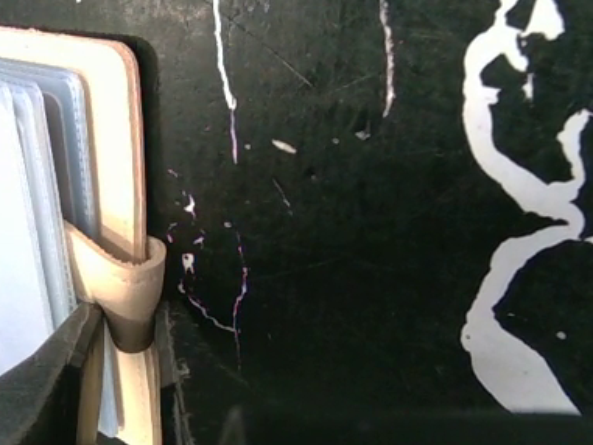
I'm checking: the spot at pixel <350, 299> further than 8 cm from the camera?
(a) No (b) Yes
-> (b) Yes
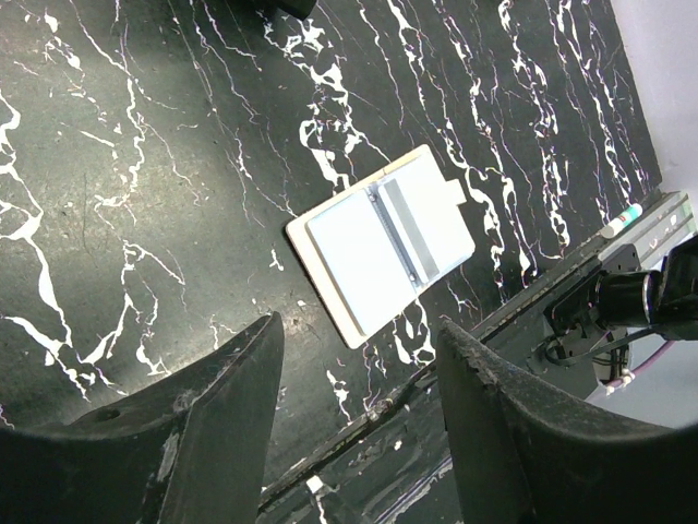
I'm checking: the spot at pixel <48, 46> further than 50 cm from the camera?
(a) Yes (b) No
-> (b) No
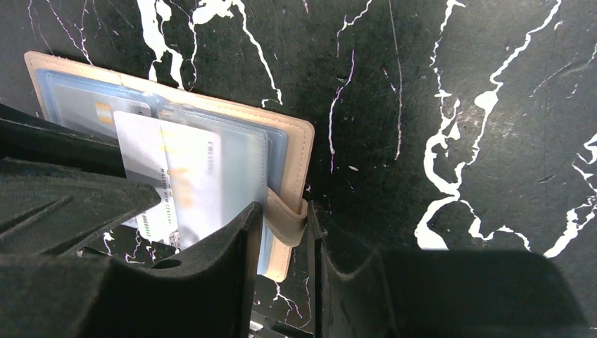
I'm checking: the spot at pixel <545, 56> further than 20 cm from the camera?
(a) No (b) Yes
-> (a) No
